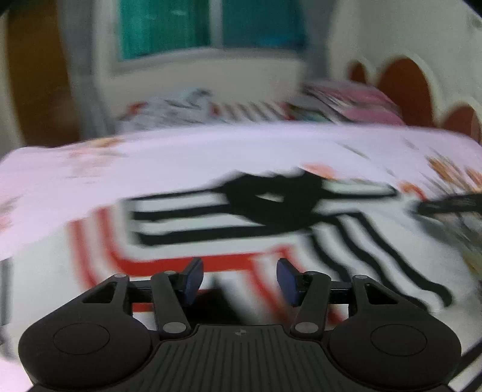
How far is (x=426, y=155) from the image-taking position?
42.3cm

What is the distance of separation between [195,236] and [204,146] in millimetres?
222

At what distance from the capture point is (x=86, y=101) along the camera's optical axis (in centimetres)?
127.4

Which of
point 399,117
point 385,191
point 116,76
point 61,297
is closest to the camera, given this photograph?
point 61,297

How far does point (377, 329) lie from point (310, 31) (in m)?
2.016

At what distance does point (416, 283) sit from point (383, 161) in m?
0.290

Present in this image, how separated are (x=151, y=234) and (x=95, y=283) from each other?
83mm

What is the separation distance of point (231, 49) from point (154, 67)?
2.014ft

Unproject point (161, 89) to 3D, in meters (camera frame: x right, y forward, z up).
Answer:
(-0.625, 1.497, 0.945)

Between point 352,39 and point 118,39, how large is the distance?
77.34 inches

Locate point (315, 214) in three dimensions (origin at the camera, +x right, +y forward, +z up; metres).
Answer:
(0.089, 0.265, -0.005)

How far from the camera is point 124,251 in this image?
216 mm

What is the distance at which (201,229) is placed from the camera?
0.247m

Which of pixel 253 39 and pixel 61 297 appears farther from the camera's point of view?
pixel 253 39

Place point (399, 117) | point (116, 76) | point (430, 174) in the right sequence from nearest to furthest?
point (430, 174), point (399, 117), point (116, 76)

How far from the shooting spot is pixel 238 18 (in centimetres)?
131.5

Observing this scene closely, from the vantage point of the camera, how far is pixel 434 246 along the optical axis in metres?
0.210

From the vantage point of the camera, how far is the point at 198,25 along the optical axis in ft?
4.261

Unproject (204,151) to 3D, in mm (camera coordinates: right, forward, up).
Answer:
(-69, 388, 105)

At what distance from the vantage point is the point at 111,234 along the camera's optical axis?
0.232 m

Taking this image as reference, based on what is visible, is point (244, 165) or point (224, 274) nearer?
point (224, 274)

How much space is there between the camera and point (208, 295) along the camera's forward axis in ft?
0.595

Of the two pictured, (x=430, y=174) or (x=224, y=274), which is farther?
(x=430, y=174)
